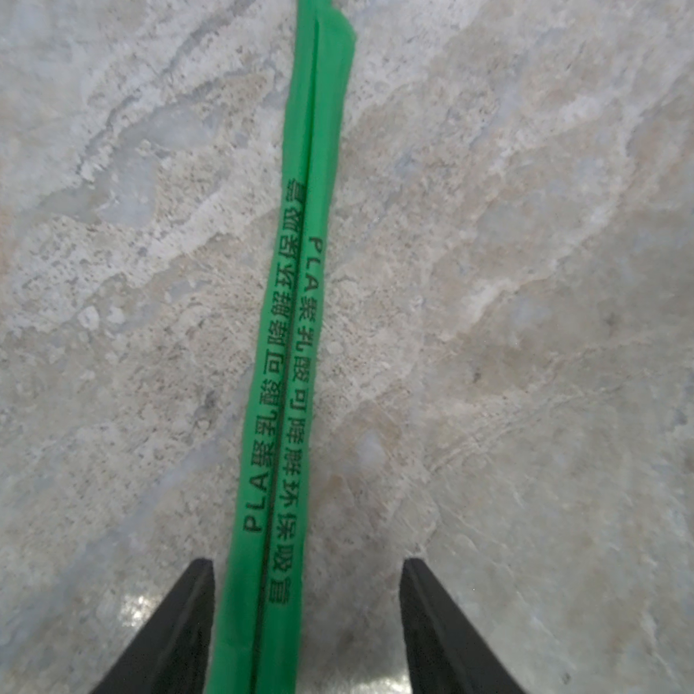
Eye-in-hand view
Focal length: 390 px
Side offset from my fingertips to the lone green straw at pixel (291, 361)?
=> 5 mm to the left, approximately.
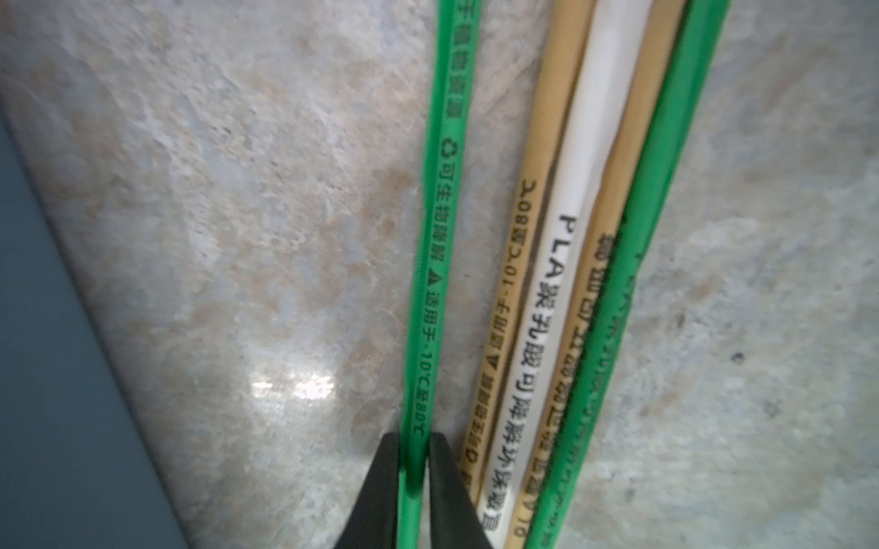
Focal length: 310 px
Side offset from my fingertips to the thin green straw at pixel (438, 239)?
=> 2 mm to the right, approximately.
